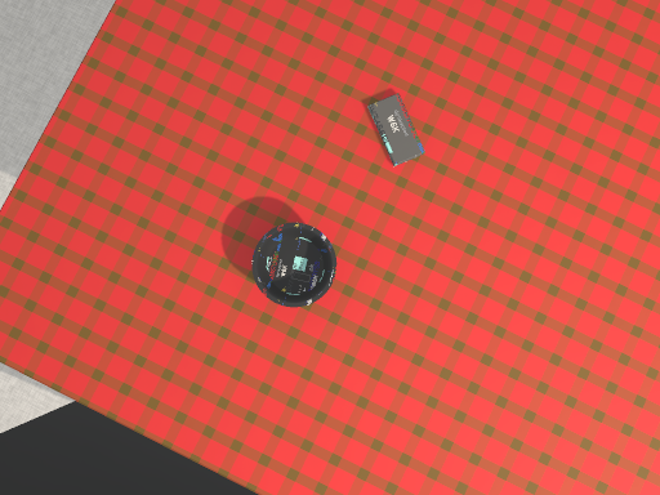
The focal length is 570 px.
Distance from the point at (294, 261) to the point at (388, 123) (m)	0.15
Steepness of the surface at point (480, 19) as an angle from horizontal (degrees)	0
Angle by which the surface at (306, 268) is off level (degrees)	0
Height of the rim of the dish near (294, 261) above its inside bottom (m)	0.02
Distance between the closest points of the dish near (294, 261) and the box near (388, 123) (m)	0.09
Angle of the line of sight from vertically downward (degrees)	5
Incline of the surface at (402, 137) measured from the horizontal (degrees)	0
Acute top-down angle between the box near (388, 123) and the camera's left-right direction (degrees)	67
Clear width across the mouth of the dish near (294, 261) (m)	0.06
